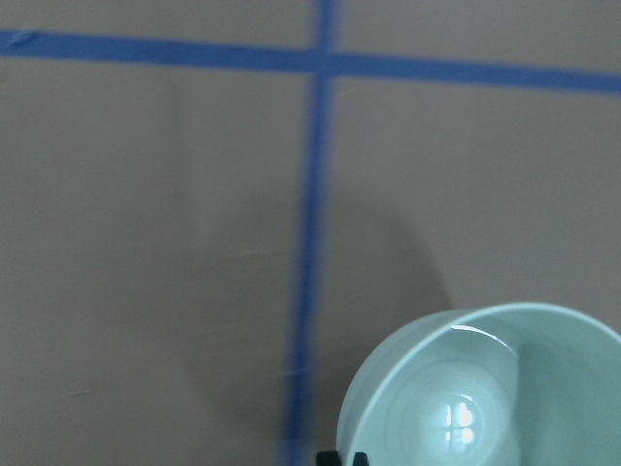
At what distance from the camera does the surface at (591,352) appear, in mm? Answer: roughly 179 mm
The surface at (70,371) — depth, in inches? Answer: roughly 7.9 in
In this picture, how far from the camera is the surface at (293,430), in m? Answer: roughly 0.224 m
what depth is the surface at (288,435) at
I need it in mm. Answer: roughly 224 mm
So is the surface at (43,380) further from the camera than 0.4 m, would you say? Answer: no
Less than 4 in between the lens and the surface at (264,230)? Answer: no
